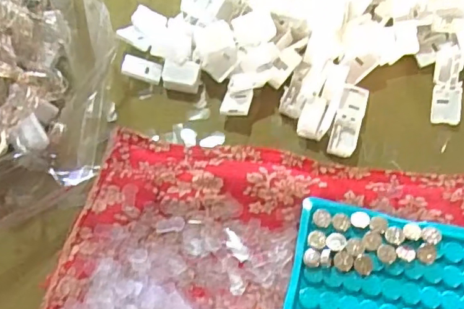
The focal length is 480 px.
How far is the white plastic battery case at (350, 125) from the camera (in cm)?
33.6
